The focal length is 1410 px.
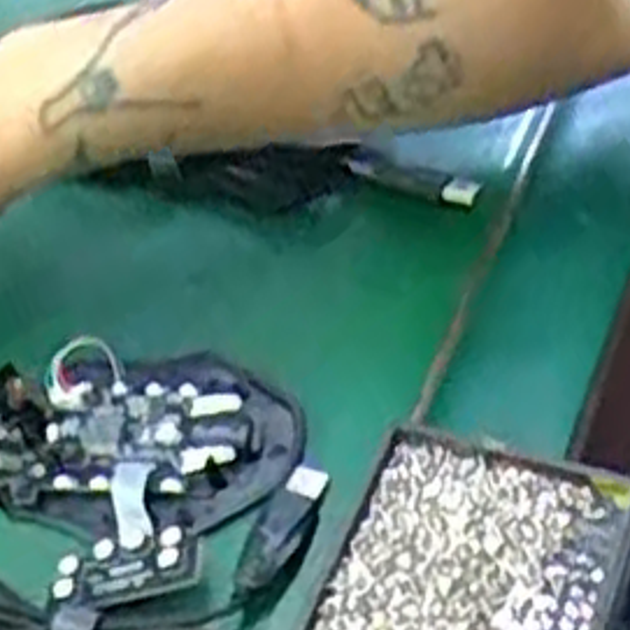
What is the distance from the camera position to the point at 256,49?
0.49 metres

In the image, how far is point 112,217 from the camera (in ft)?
1.81

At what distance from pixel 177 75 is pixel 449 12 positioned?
0.10 meters

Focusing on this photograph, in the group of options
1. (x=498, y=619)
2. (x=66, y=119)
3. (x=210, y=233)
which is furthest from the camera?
(x=210, y=233)

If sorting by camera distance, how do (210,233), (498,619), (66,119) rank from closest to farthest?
(498,619) < (66,119) < (210,233)

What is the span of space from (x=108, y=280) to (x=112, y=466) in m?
0.09

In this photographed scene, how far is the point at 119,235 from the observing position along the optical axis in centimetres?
55.4

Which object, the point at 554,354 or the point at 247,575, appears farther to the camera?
the point at 554,354

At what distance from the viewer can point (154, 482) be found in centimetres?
48.5

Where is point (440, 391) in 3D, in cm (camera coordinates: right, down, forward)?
(4.5, 2.8, 50.5)

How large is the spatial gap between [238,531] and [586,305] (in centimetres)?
15.6

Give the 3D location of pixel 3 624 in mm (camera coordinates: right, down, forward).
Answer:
(-96, 95, 442)

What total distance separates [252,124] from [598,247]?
14.4cm

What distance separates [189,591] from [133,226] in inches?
6.55

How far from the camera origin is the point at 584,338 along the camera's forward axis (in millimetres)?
509

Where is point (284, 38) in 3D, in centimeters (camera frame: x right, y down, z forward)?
(-1.0, -9.6, 49.4)

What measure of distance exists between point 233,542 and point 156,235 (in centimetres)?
15.0

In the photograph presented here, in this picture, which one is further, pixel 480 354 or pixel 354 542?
pixel 480 354

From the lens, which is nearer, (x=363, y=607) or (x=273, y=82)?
(x=363, y=607)

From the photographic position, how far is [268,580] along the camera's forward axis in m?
0.46

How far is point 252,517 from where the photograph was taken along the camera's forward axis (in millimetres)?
474

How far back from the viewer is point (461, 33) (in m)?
0.49

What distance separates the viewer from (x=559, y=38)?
50.4 centimetres
